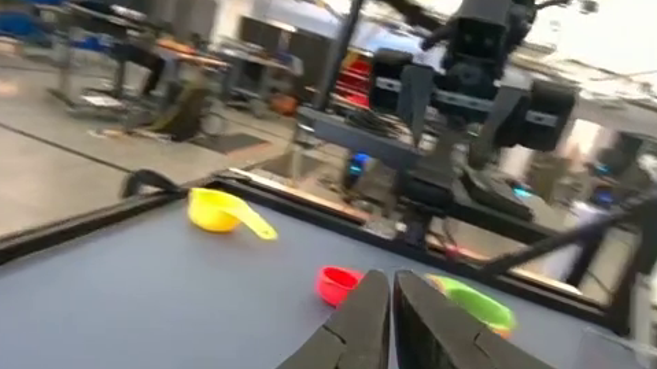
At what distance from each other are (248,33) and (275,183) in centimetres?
455.6

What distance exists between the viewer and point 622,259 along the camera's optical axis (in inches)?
27.70

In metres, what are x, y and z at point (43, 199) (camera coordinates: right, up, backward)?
(-1.627, -0.089, -2.604)

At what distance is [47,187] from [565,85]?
307.4cm

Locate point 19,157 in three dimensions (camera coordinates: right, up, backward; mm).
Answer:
(-2092, 182, -3117)

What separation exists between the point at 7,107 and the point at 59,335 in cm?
463.9

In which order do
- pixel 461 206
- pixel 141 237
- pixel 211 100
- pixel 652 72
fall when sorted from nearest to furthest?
pixel 141 237
pixel 461 206
pixel 652 72
pixel 211 100

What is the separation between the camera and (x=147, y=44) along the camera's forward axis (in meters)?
4.660

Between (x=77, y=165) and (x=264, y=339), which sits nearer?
(x=264, y=339)

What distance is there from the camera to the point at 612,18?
3708mm

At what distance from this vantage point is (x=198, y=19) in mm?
4920

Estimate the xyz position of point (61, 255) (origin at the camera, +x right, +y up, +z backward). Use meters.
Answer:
(-0.274, -0.074, -0.463)

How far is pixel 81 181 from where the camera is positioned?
3.000 m

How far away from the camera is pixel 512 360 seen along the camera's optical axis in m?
0.061

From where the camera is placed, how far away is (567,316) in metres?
0.704

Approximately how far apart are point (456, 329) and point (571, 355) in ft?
2.017

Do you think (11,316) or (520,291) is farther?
(520,291)

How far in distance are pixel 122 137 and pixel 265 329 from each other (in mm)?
4274

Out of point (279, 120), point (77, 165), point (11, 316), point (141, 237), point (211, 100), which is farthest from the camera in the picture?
point (279, 120)

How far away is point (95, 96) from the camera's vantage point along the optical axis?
4.701m

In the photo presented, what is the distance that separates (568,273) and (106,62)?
19.117 feet

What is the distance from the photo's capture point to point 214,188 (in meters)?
0.809

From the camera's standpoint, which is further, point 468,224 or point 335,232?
point 468,224
